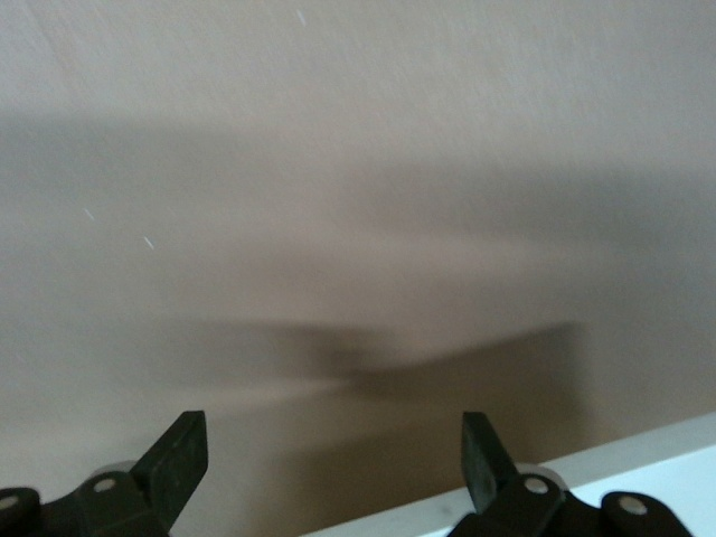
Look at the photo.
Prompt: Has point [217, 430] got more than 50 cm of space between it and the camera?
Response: nope

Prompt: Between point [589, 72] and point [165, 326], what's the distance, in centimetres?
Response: 21.4 cm

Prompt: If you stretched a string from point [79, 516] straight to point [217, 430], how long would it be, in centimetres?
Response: 13.0 cm

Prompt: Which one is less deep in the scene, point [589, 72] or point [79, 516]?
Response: point [79, 516]

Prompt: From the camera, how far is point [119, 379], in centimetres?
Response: 20.6 cm

